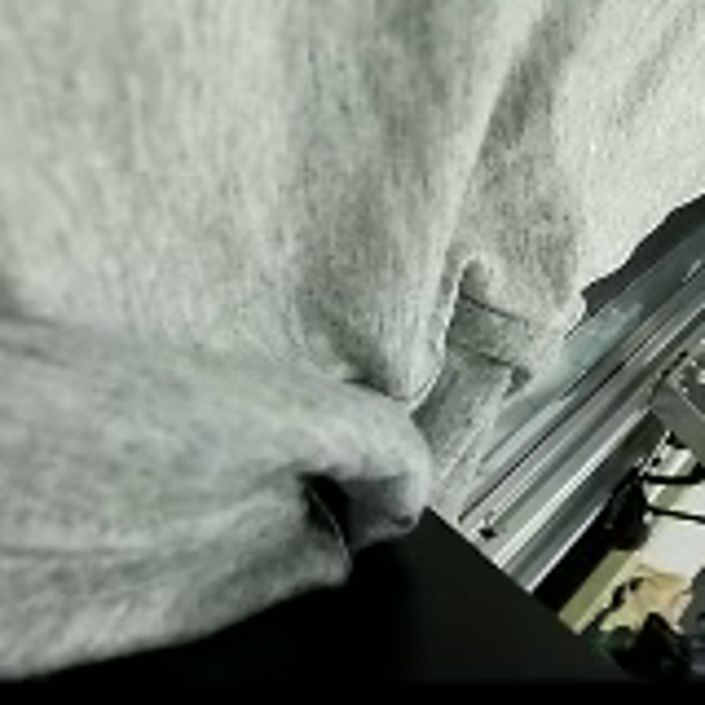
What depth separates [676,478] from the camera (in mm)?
731

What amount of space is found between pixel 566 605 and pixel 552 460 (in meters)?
0.378

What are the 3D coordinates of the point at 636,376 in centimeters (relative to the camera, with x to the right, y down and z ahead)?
(13.0, 1.1, 48.6)

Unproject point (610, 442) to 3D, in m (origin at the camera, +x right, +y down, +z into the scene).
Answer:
(0.113, 0.040, 0.466)

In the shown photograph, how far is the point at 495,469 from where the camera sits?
1.418 ft

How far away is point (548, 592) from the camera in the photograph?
73.8cm

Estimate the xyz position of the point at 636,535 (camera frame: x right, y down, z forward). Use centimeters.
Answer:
(19.2, 12.4, 72.2)

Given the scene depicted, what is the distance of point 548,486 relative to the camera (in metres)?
0.443

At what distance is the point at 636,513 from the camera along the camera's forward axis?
2.318 ft

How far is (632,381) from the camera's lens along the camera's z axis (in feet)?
1.585

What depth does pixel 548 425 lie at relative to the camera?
44.7 centimetres

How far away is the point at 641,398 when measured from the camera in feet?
1.590

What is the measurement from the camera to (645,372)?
1.607 ft
